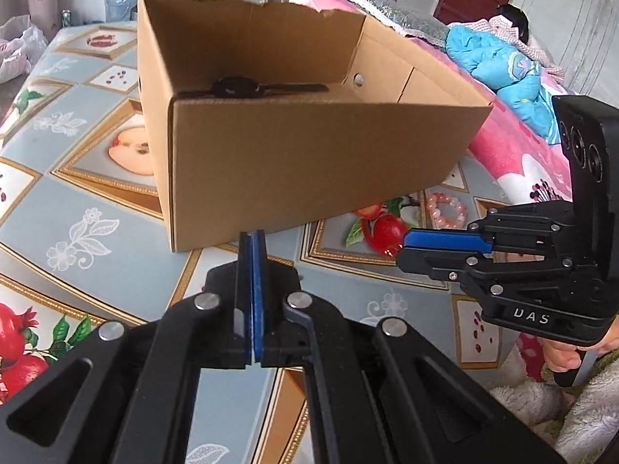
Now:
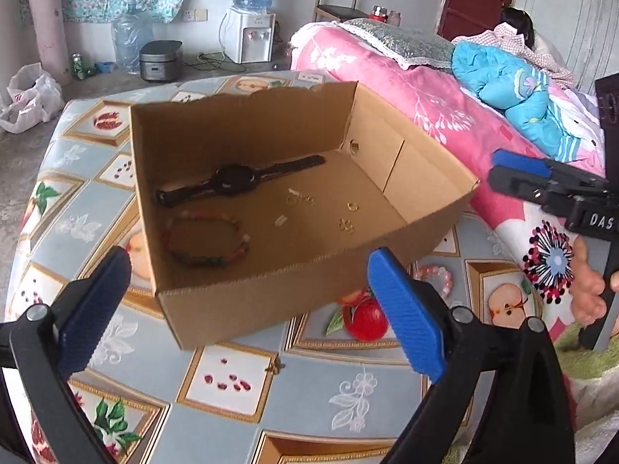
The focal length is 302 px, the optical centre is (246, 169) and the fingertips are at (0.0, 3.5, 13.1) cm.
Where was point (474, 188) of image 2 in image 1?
[489, 103]
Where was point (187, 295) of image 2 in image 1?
[207, 108]
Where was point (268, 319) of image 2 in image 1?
[282, 216]
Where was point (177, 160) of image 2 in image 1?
[178, 62]
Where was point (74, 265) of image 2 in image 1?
[51, 157]
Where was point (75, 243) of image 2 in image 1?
[55, 137]
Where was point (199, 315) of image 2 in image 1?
[208, 176]
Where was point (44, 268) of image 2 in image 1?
[15, 163]
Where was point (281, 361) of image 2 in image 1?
[298, 272]
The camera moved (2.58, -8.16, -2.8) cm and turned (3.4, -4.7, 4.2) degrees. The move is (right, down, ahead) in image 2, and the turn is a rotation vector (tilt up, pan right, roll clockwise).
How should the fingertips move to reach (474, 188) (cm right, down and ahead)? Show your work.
Match in image 1: (489, 103)
Lens distortion: too large to triangulate
Depth ≈ 22.3 cm
Right of the camera ≈ 21.4 cm
Down from the camera ≈ 1.8 cm
From the fingertips = (right, down, depth) - fingertips = (21.4, 1.8, 22.3) - (0.0, 3.5, 13.1) = (21.4, -1.7, 9.2) cm
Between the fingers? no
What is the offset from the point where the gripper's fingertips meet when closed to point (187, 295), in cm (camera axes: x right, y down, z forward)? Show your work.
Match in image 1: (207, 108)
Lens distortion: small
With the camera's turn undone = (207, 108) rotated by (-3.4, 4.7, -4.2) degrees = (229, 129)
Disparity in y = 129 - 295 = -166 px
Pixels from centre = 129 - 169 = -40 px
Depth = (focal length × move down - pixels from centre × move ahead) / disparity = (302 × (-8.16) - (-40) × (-2.8)) / (-166) = (-2464.32 - 112) / (-166) = -2576.32 / (-166) = 15.5 cm
Right of the camera ≈ -3.3 cm
Down from the camera ≈ 7.0 cm
From the fingertips = (right, down, depth) - fingertips = (-3.3, 7.0, 15.5) - (0.0, 3.5, 13.1) = (-3.3, 3.5, 2.4) cm
Between the fingers? no
